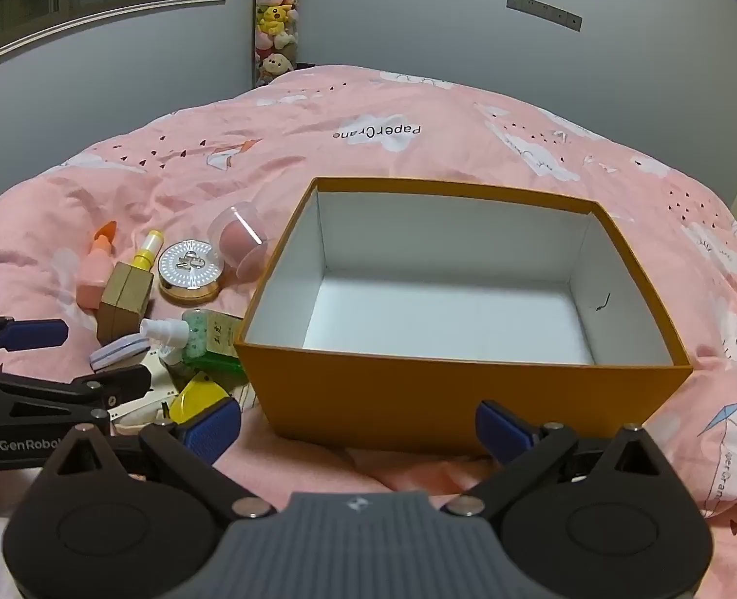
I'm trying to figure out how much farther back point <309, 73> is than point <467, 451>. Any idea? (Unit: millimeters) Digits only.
819
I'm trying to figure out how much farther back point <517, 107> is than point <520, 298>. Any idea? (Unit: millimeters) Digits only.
639
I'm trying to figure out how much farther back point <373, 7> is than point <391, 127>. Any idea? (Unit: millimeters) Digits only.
910
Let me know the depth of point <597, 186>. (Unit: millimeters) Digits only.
673
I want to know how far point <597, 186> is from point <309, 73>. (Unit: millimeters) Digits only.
953
